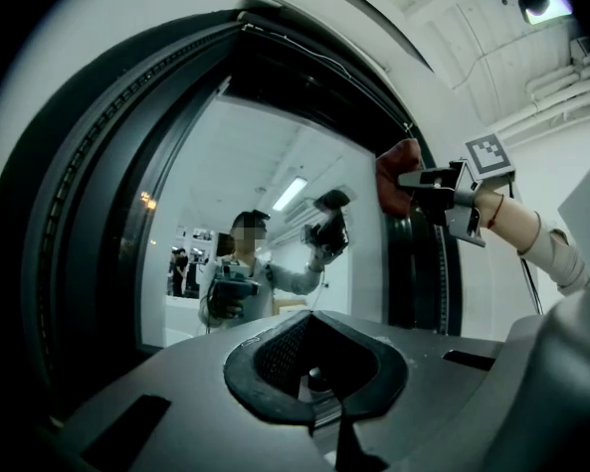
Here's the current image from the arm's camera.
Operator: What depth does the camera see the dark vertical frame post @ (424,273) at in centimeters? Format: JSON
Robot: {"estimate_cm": 33.6}
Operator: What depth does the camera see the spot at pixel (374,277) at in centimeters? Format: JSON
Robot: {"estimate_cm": 51.5}
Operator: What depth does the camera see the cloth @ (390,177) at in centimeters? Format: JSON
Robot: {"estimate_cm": 23.7}
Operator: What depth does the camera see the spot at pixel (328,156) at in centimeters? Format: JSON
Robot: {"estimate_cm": 190.3}
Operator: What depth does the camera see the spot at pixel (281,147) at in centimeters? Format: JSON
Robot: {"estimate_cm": 185.3}
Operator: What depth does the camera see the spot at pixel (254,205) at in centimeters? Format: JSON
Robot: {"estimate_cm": 332.1}
